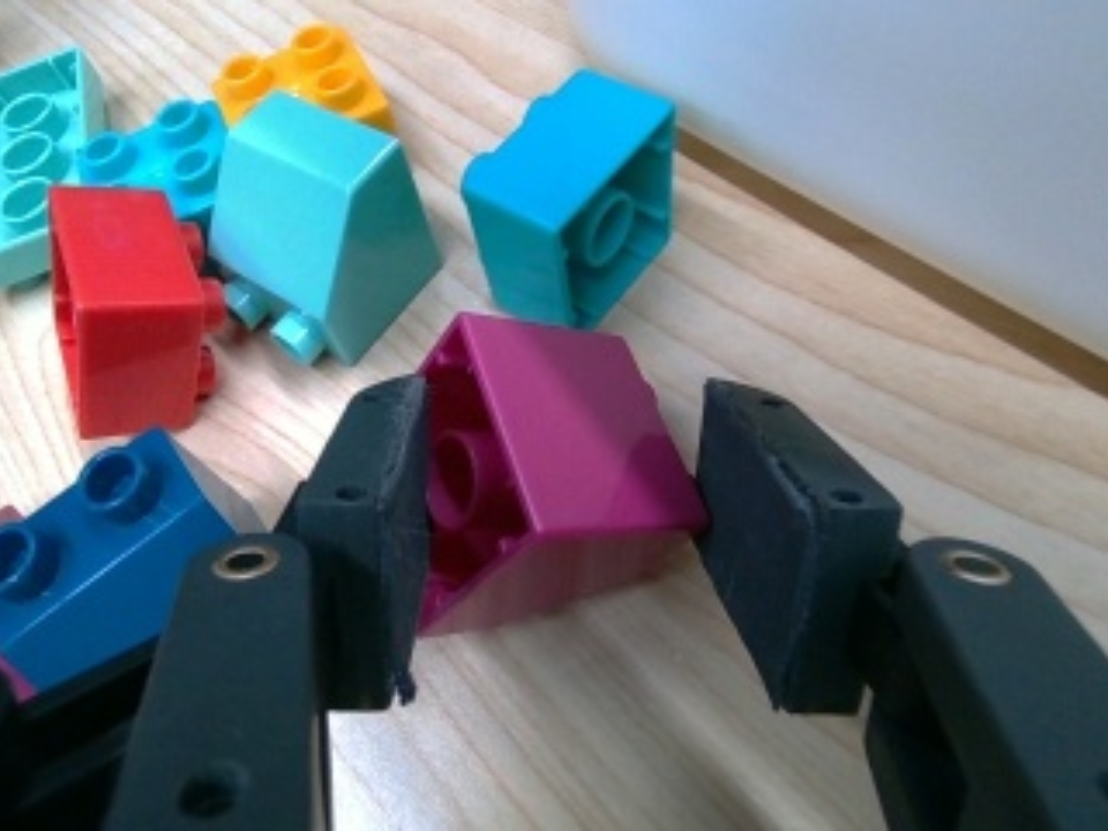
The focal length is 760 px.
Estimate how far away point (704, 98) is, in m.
0.13
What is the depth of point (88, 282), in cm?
11.4
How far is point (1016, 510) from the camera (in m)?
0.11
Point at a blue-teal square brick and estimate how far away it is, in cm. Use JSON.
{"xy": [569, 192], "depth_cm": 11.2}
